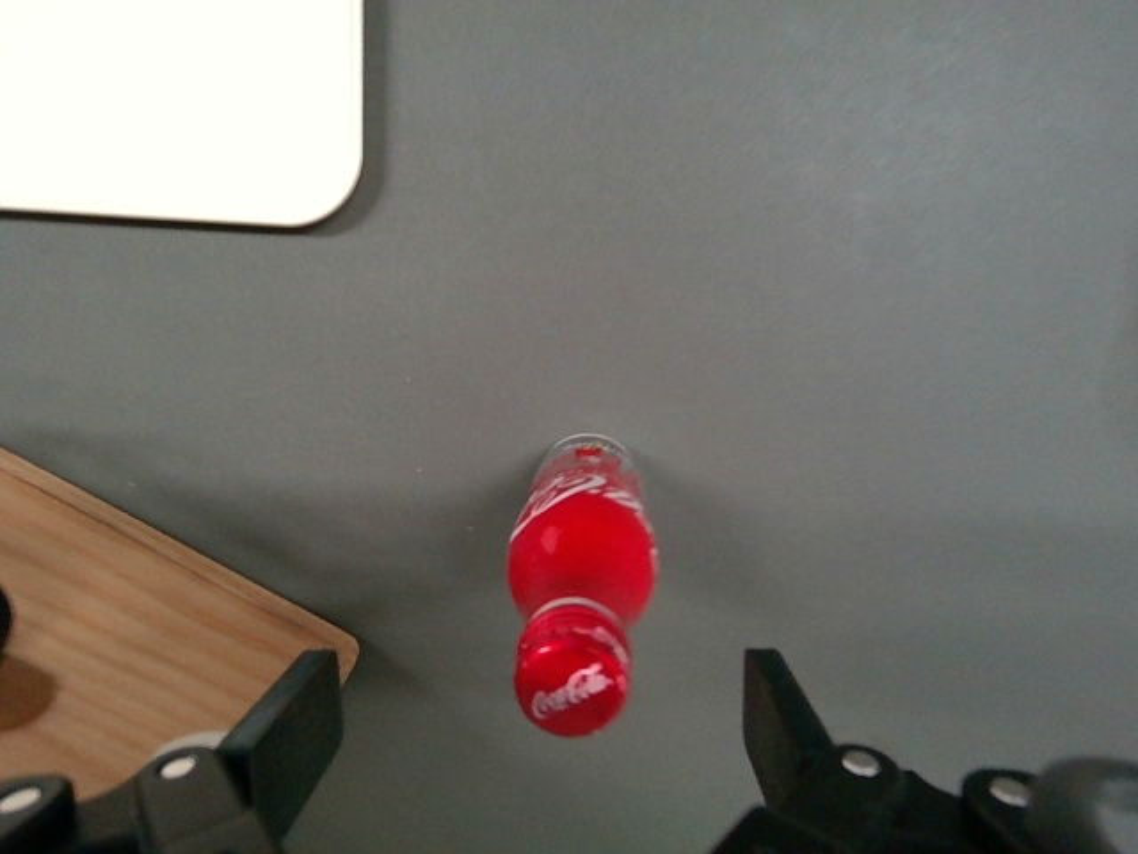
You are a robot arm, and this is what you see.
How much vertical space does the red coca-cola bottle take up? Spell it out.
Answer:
Eighteen centimetres.
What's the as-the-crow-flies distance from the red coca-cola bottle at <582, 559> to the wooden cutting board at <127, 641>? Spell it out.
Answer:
Twenty-two centimetres.
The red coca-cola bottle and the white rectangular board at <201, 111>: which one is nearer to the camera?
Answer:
The red coca-cola bottle.
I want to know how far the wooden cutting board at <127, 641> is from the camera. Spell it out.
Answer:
Twenty-nine centimetres.
